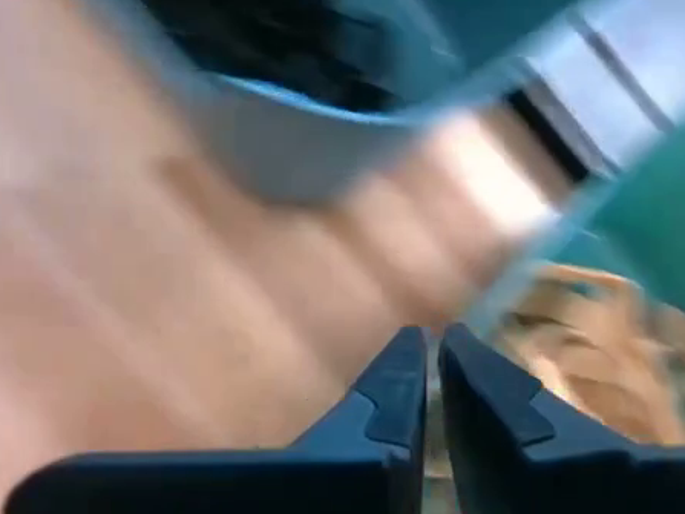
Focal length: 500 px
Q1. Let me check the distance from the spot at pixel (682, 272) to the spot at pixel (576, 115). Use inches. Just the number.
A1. 4.3

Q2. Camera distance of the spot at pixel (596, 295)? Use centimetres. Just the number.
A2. 23.0

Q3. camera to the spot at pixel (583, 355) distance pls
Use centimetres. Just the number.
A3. 20.6

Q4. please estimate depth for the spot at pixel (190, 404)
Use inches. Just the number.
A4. 8.3

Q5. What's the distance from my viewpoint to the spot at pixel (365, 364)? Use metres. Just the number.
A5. 0.232

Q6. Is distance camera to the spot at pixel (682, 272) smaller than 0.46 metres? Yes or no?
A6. Yes

